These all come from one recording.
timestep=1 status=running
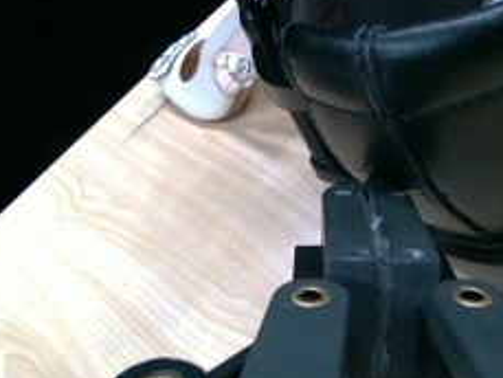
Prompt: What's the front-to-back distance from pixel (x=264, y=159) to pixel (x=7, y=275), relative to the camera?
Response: 6.7 cm

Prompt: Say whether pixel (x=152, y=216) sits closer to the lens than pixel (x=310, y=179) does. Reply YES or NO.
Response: NO

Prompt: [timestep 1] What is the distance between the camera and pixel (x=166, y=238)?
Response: 36.8 cm

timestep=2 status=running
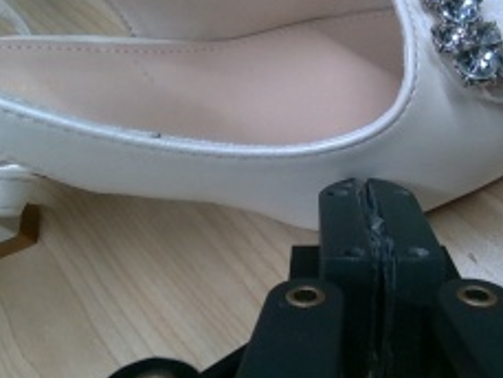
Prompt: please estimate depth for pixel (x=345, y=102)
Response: 14.2 cm

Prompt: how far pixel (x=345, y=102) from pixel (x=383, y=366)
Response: 8.8 cm

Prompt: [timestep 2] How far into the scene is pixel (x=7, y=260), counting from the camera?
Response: 17.4 cm

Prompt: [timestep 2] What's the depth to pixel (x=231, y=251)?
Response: 14.1 cm

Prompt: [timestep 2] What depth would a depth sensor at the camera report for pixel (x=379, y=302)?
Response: 7.4 cm

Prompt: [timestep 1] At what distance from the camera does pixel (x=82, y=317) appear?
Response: 35.8 cm

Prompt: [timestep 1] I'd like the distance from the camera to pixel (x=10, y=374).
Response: 35.8 cm

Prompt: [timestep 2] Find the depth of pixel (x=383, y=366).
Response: 7.4 cm

